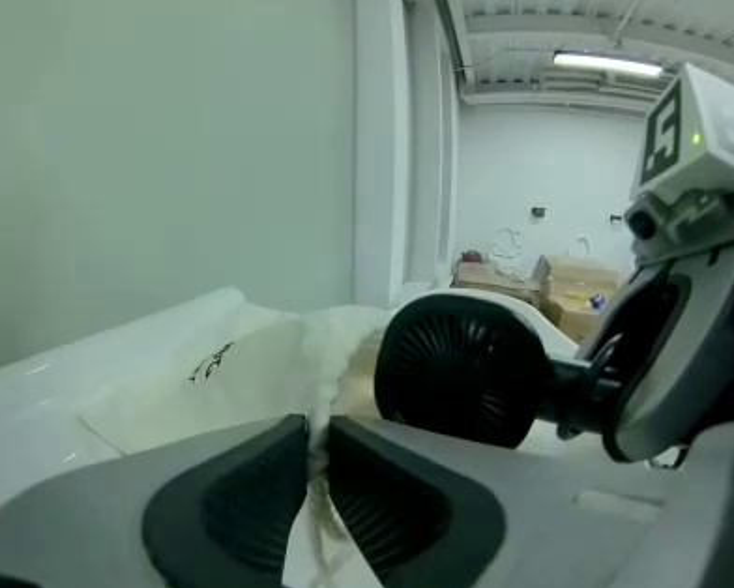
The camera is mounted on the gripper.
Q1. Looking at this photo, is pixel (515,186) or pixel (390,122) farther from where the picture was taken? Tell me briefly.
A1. Of the two, pixel (515,186) and pixel (390,122), the farther is pixel (515,186).

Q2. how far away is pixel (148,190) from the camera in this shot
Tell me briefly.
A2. Pixel (148,190) sits 36.0cm from the camera.

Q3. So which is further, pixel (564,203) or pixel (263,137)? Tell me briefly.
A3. Of pixel (564,203) and pixel (263,137), the more remote from the camera is pixel (564,203).

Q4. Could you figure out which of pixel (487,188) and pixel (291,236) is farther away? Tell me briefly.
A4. Of pixel (487,188) and pixel (291,236), the more remote from the camera is pixel (487,188).

